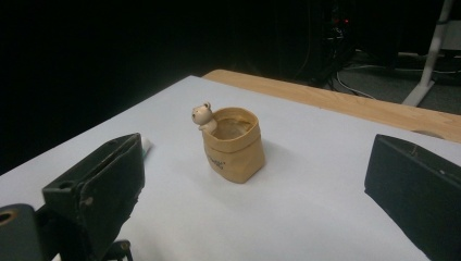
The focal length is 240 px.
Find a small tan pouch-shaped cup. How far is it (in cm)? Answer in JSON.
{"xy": [234, 144], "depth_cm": 27.6}
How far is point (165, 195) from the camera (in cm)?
32.9
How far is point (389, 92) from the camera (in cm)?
147.9
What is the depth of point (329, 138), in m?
0.352
